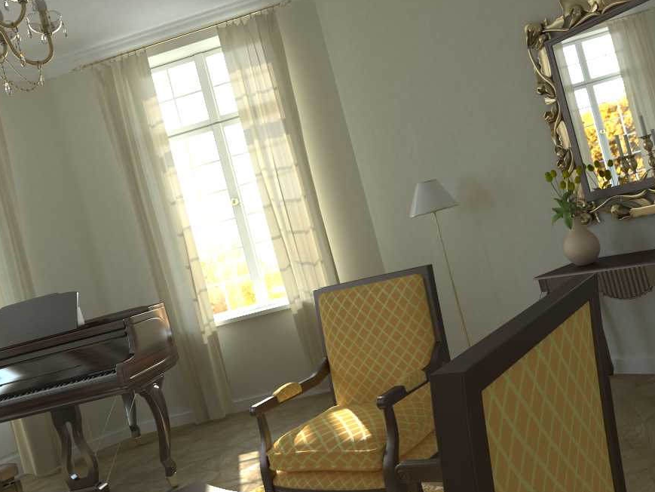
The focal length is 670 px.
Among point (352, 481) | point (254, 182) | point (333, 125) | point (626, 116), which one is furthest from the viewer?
point (254, 182)

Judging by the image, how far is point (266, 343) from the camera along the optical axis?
6.19 meters

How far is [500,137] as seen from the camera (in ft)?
15.3

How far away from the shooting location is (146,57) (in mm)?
6077

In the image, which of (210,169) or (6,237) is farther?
(210,169)

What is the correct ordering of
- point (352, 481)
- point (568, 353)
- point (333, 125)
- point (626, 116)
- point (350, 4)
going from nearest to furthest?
point (568, 353) < point (352, 481) < point (626, 116) < point (350, 4) < point (333, 125)

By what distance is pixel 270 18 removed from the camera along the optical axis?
589 cm

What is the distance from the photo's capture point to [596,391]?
50.9 inches

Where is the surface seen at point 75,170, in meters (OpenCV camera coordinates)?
(-2.40, -0.72, 6.43)

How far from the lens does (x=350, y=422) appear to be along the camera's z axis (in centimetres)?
265

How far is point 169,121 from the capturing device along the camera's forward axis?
6583 millimetres

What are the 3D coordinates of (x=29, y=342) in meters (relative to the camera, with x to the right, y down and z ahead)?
(-1.97, 0.64, 4.50)

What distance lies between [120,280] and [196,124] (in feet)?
5.43

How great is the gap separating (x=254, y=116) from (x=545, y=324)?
16.9 feet

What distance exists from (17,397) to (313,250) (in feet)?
8.52

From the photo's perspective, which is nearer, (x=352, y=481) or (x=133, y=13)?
(x=352, y=481)

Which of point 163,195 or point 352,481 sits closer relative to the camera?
point 352,481

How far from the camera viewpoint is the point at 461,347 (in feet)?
17.8

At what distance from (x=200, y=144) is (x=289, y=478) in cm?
443

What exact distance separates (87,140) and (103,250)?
3.46ft

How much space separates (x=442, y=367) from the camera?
85 cm

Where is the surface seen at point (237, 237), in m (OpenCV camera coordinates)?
(-0.87, -0.08, 6.52)

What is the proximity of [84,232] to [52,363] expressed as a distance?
2275 millimetres
